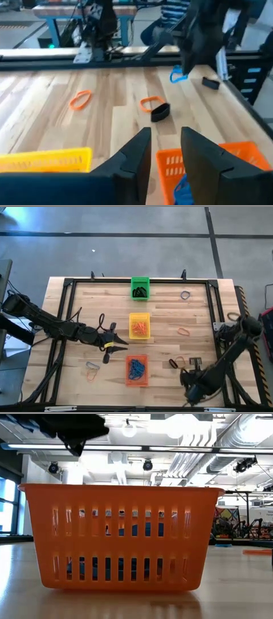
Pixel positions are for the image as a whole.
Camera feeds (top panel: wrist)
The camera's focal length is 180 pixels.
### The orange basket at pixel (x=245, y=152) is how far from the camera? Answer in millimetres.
The depth is 270 millimetres.

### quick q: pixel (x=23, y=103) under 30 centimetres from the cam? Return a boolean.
false

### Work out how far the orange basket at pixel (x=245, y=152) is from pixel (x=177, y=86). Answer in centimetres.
roughly 27.0 centimetres

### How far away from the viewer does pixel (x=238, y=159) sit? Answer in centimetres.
About 6.4 centimetres from the camera.

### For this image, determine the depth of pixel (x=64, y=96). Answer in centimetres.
Maybe 48.2 centimetres.

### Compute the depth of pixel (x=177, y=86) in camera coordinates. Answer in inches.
The depth is 19.9 inches.

